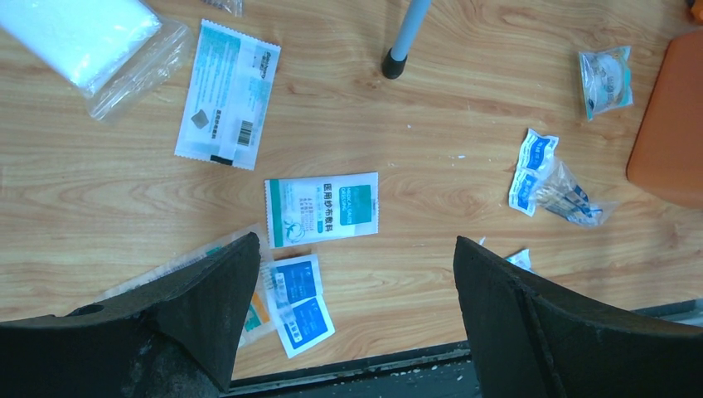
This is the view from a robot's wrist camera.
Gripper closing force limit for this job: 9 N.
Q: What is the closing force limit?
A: 9 N
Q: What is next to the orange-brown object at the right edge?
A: A small clear plastic packet with white and teal contents is next to it.
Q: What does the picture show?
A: Two dark gripper fingers reach over a wood-grain surface scattered with small medical-looking packets, plastic bags and a few other items.
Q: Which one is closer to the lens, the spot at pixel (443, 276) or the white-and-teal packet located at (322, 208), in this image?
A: The white-and-teal packet located at (322, 208) sits closer.
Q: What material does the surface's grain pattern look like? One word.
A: Wood
